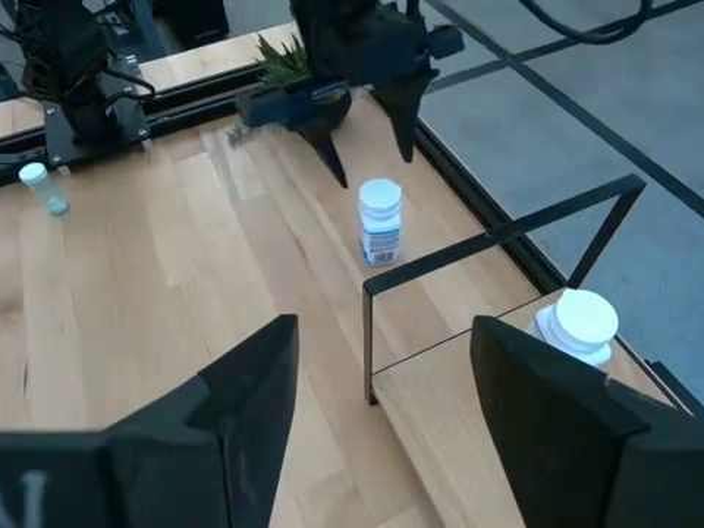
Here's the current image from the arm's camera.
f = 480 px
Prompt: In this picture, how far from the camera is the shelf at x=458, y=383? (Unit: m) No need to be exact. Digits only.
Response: 0.37

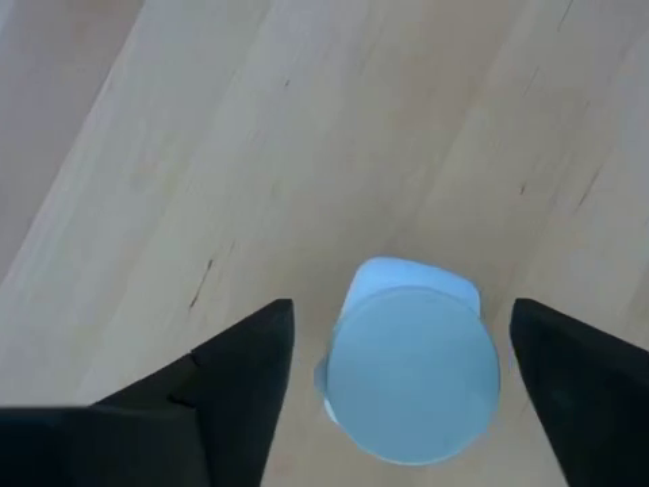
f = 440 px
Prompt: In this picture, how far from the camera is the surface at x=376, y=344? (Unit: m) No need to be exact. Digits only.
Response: 0.09

